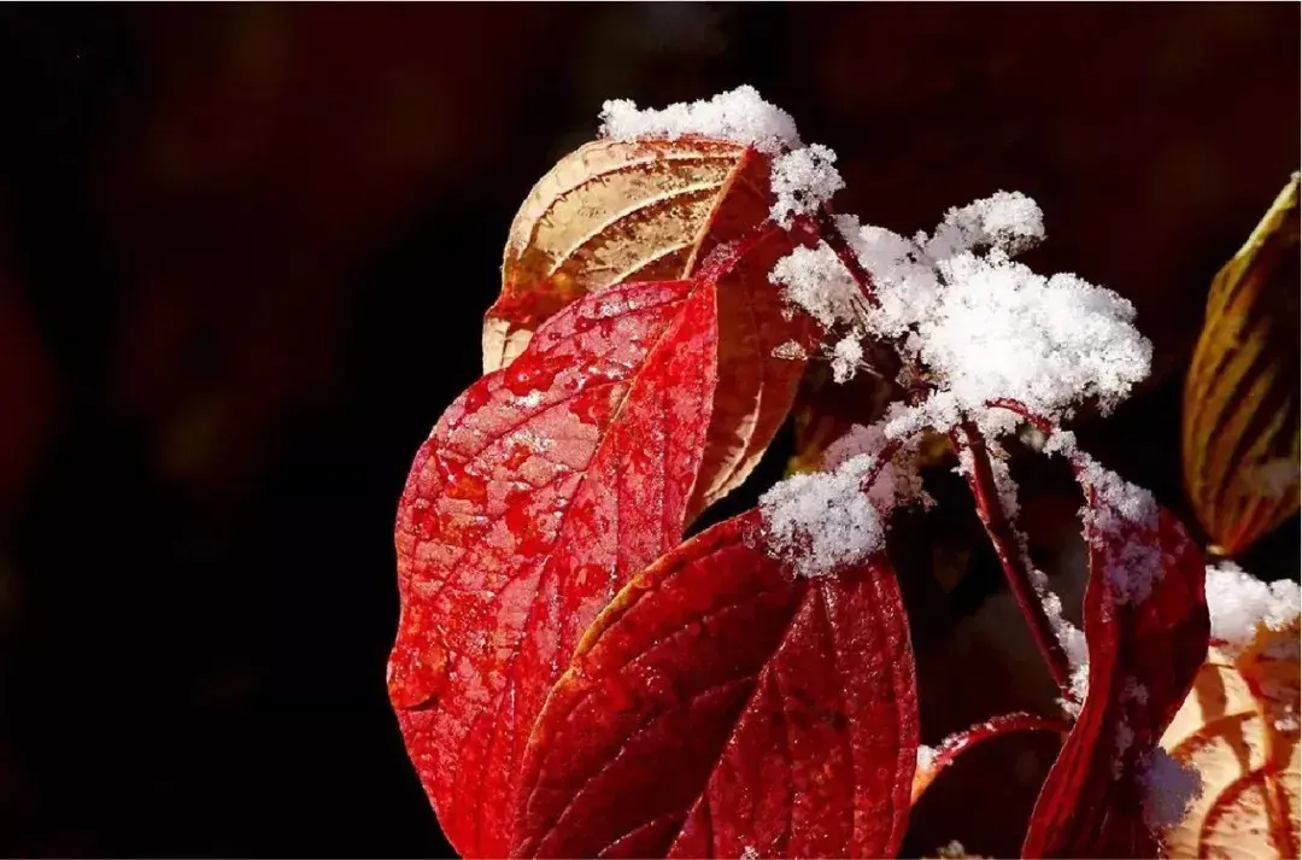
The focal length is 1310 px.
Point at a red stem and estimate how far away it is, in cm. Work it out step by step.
Location: (1010, 554)
Opposite edges: (961, 423), (1068, 695)
Apparent span = sqrt((1068 - 961)**2 + (695 - 423)**2) = 292 px
Real span ~ 3.0 cm
Depth = focal length * real span / apparent span = 1310 * 3.0 / 292 = 13.5 cm
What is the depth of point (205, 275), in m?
0.17
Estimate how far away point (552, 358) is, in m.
0.13
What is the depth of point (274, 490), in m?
0.19
